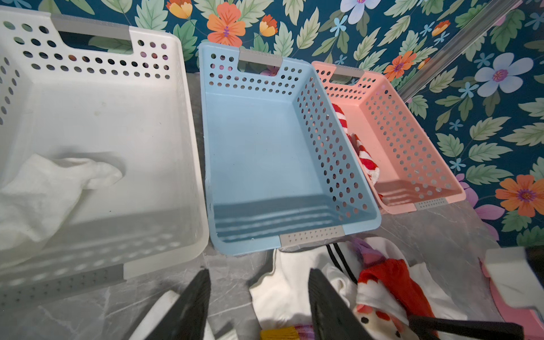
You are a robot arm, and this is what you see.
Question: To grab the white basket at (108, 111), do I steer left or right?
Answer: left

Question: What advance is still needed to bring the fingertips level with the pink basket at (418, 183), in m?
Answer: approximately 0.268 metres

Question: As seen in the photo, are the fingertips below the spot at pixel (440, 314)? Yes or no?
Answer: no

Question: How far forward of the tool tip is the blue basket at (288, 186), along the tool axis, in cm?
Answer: approximately 21.2 centimetres

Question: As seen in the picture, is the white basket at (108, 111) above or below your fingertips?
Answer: above

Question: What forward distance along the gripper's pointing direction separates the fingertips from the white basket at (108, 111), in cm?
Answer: approximately 22.3 centimetres

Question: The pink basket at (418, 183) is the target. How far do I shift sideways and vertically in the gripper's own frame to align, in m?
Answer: right: 0.314 metres; down: 0.106 metres

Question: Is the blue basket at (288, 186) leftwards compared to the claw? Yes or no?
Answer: no

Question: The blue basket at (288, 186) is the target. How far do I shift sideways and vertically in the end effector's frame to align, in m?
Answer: right: 0.042 metres; down: 0.078 metres

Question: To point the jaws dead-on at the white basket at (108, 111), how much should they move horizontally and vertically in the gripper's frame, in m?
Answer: left: 0.225 metres; up: 0.035 metres

